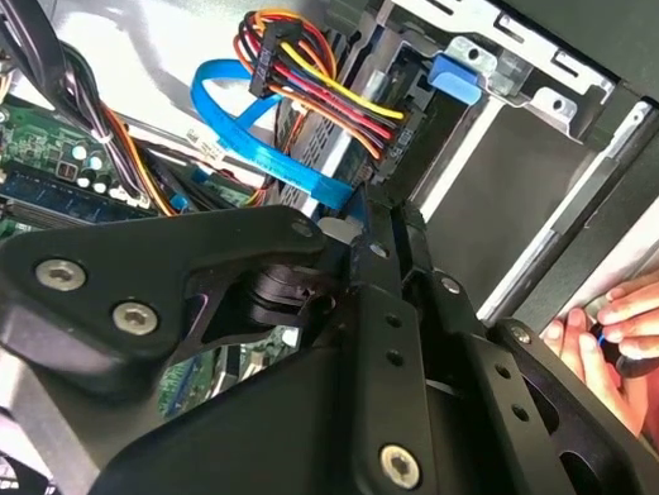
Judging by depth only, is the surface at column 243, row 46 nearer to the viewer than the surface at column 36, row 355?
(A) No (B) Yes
A
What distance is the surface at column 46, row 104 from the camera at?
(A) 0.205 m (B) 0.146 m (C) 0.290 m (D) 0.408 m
C
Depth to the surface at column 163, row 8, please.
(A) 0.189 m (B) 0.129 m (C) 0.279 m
C
